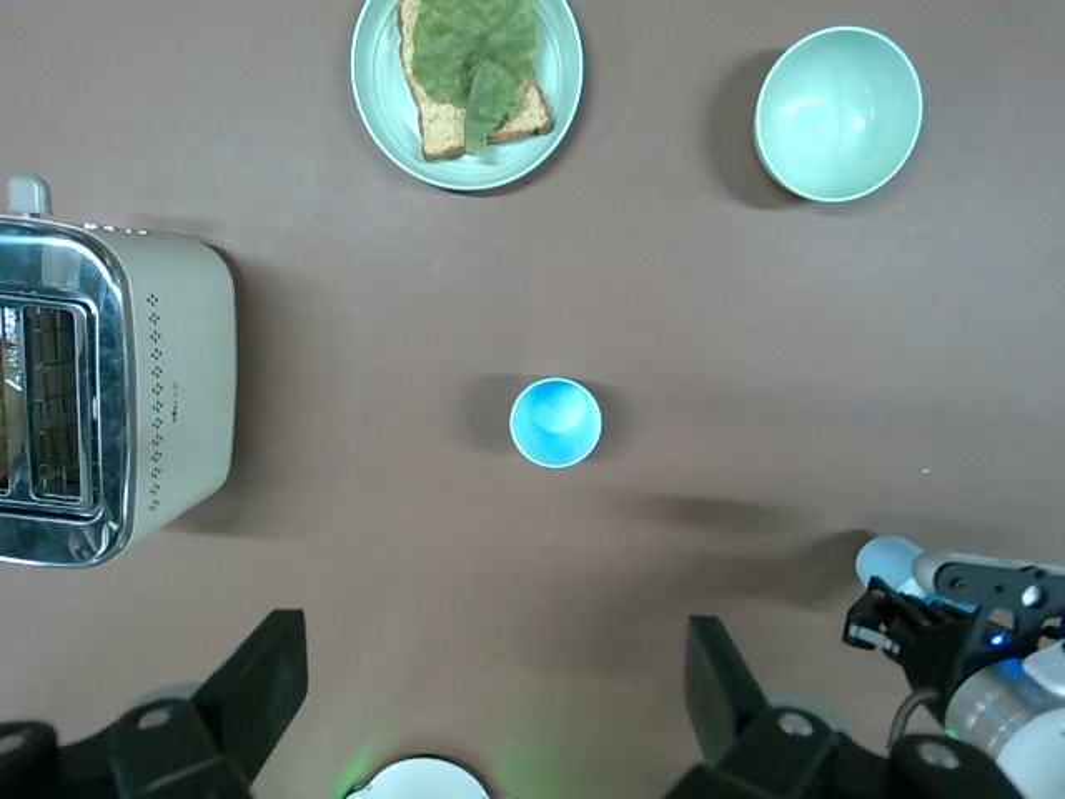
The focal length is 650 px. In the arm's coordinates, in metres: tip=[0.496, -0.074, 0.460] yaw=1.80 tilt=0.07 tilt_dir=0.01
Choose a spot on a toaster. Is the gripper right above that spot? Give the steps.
Toaster: at (117, 315)
Where the gripper would land: (534, 398)
Error right in the picture: about -0.283 m
Error up in the picture: about 0.087 m
Picture right, in the arm's axes = (cos(yaw), sin(yaw)) = (cos(1.80), sin(1.80)) = (-0.227, 0.974)
Picture up, in the arm's axes = (-sin(yaw), cos(yaw)) = (-0.974, -0.227)
Move = error right * picture right + error up * picture up = -0.283 * (-0.227, 0.974) + 0.087 * (-0.974, -0.227) = (-0.020, -0.295) m
Goal = tip + move = (0.496, -0.074) + (-0.020, -0.295) = (0.476, -0.369) m
Length of the move = sqrt((-0.020)^2 + (-0.295)^2) = 0.296 m
Lined up (within 0.02 m)? 0.296 >= 0.02, so no
